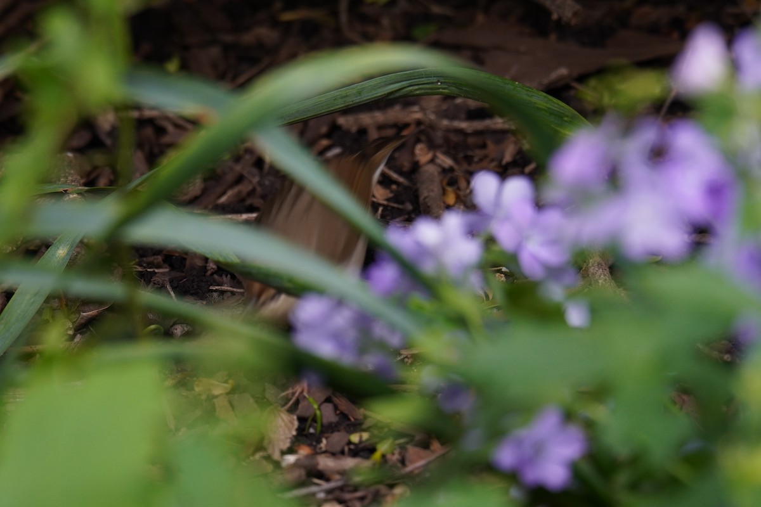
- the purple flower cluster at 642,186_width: 0.065 metres
